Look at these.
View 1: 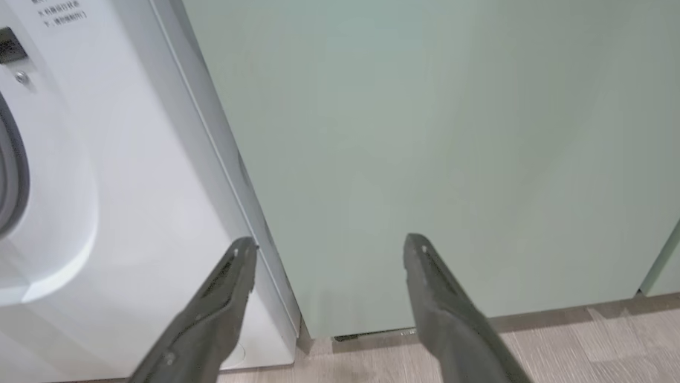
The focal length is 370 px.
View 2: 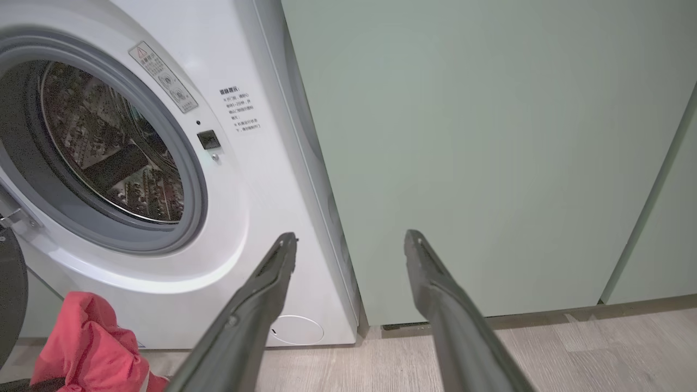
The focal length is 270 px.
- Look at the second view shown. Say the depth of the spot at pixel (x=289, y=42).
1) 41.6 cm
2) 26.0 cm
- 2
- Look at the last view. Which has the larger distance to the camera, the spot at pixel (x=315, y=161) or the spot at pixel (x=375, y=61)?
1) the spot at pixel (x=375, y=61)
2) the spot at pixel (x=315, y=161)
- 2
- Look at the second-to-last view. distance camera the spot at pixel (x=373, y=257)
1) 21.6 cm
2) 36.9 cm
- 2
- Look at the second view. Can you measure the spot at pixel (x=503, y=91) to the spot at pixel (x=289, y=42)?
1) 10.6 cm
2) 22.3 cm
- 2
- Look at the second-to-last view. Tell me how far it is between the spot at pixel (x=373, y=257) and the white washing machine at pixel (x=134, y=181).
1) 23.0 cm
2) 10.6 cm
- 1
